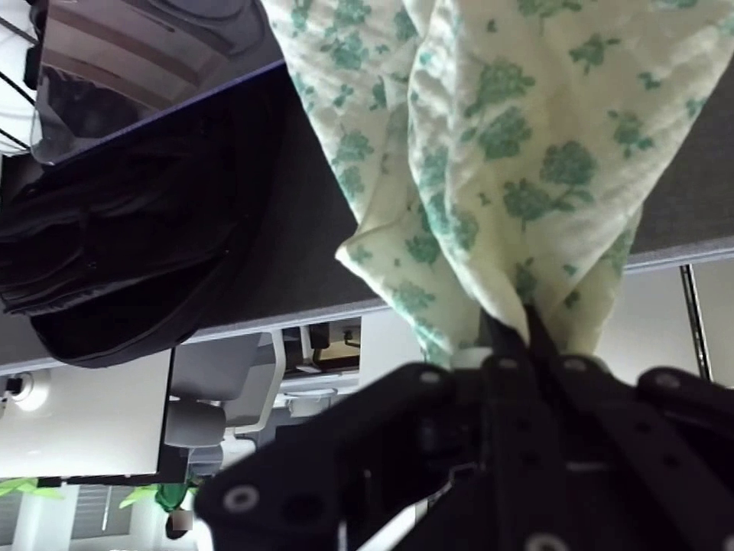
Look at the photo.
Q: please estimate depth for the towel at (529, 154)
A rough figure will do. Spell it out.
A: Fifteen centimetres.
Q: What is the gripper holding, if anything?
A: A piece of patterned cloth
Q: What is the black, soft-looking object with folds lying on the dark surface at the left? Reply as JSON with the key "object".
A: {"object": "bag"}
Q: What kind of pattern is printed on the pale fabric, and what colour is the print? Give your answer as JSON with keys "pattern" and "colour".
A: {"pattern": "floral", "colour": "green"}
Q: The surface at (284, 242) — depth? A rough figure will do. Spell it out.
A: Sixty-seven centimetres.
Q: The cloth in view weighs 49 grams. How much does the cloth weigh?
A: The cloth weighs 49 grams.
